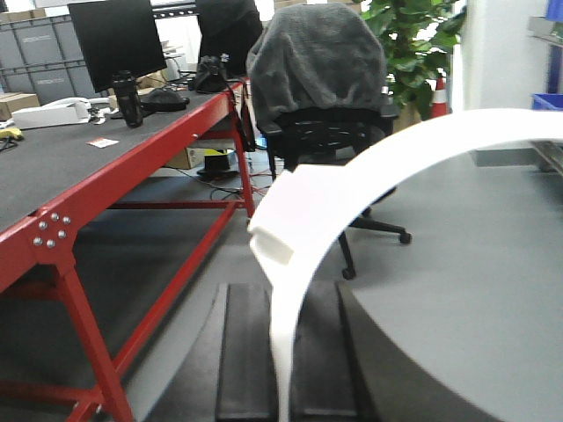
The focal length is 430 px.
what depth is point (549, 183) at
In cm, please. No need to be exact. 231
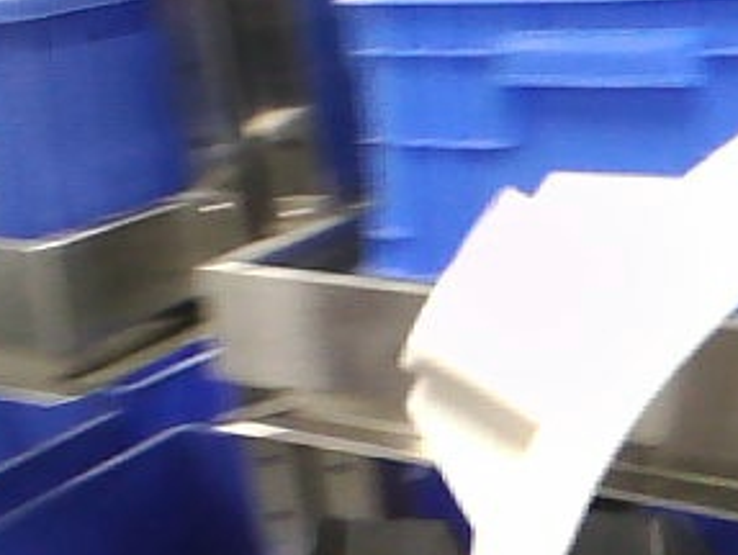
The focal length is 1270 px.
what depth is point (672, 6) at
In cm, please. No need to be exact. 61
